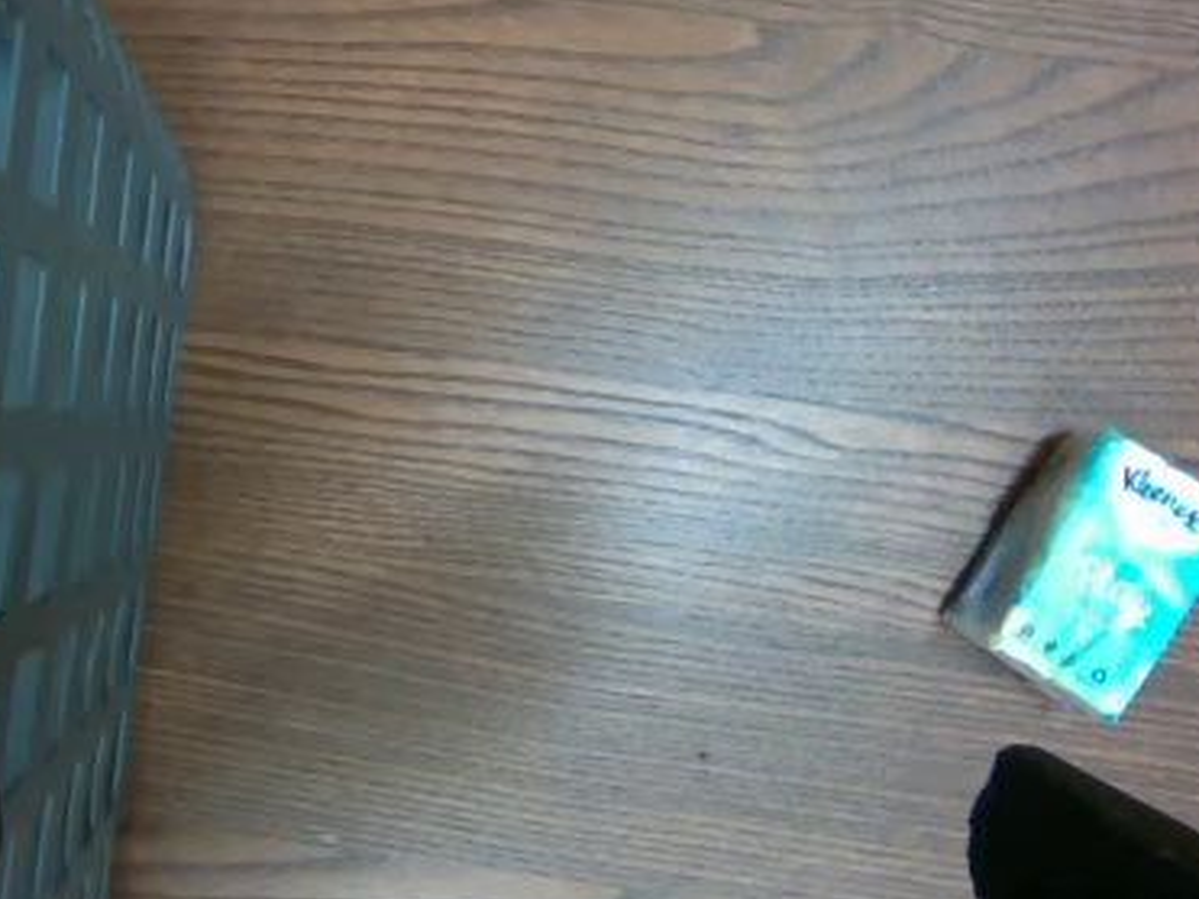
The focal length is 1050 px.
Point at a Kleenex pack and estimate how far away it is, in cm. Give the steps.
Pixel: (1100, 561)
Edge pixels: (1027, 673), (1165, 462)
Apparent span = √((1165 - 1027)² + (673 - 462)²) = 252 px
Real span ≈ 7.5 cm
Distance from the camera = focal length · real span / apparent span = 1050 · 7.5 / 252 = 31.2 cm
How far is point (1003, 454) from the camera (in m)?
0.34
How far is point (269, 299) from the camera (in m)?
0.34
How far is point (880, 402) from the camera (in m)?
0.34
